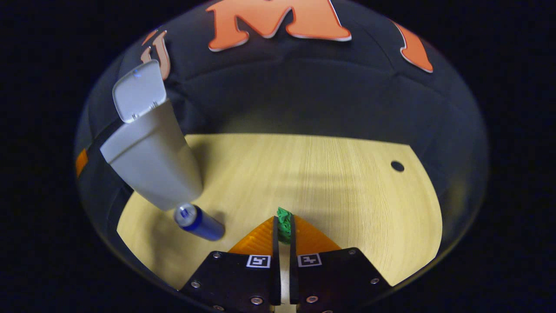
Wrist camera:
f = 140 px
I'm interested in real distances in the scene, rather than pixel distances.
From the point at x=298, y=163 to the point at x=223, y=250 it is 281mm.
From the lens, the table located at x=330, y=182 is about 289mm away.
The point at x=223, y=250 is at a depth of 188mm.
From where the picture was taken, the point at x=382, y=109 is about 274mm away.
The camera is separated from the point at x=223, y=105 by 389mm.
